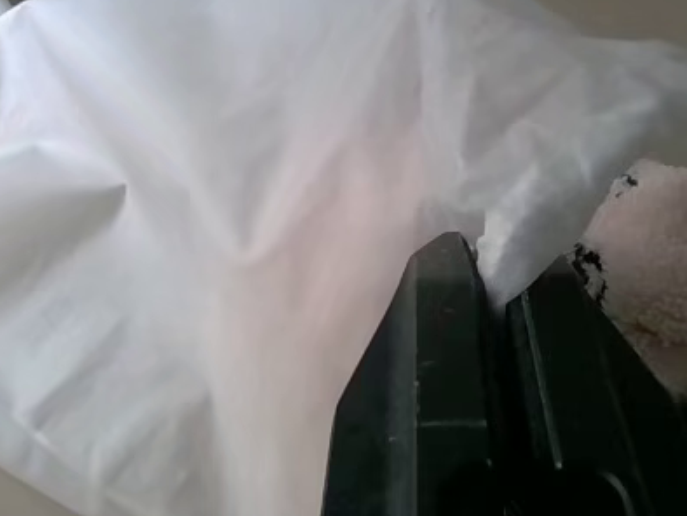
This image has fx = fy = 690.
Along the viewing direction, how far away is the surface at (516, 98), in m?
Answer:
0.094 metres
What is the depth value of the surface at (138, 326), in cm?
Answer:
15.8 centimetres
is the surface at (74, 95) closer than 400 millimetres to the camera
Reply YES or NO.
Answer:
YES
